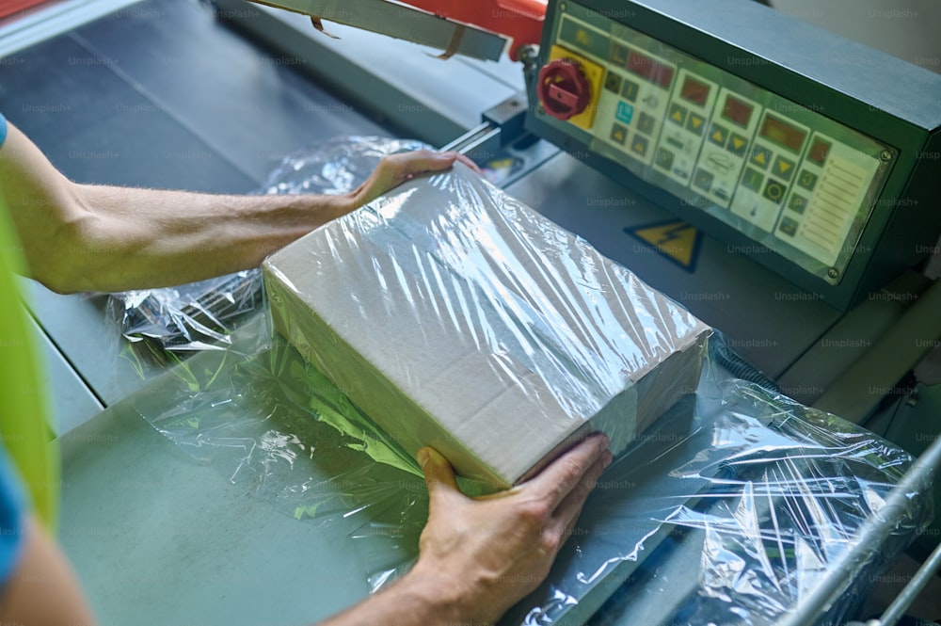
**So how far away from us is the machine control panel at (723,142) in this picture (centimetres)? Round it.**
101 cm

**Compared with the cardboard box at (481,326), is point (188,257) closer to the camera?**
No

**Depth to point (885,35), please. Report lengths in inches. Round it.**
49 in

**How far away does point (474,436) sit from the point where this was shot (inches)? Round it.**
33 in

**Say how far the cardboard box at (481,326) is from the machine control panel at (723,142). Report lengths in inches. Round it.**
11 in

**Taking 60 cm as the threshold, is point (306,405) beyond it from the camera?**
Yes

